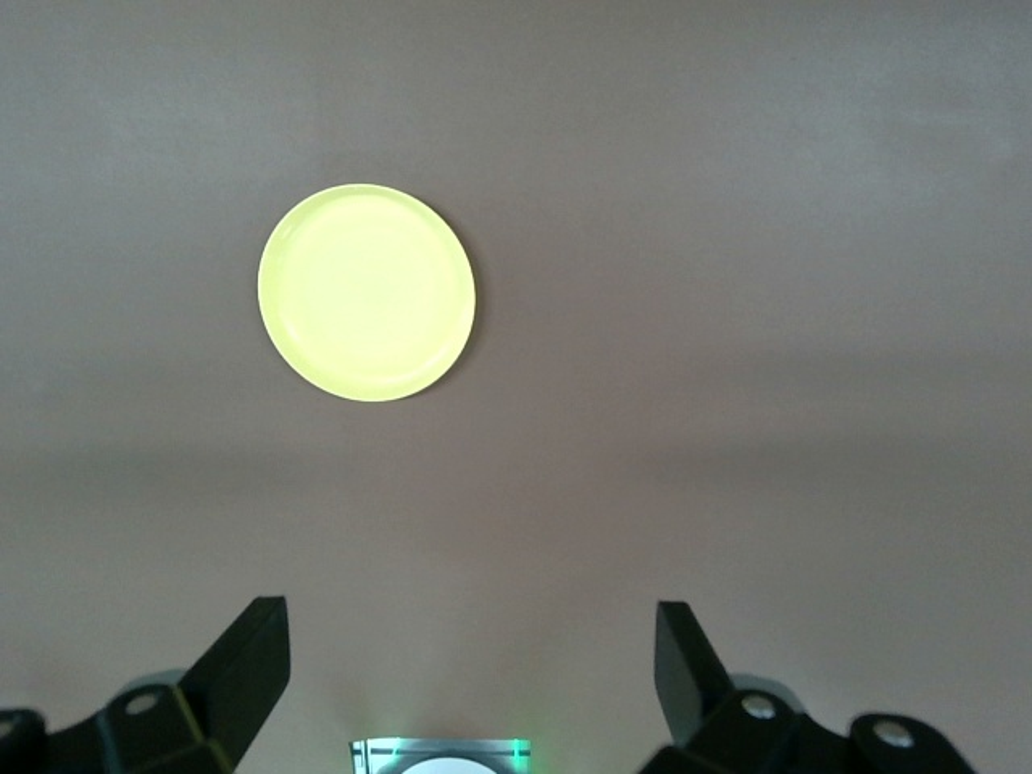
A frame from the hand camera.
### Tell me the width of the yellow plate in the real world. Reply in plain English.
Close to 18.6 cm.

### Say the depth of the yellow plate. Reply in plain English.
Depth: 54.7 cm.

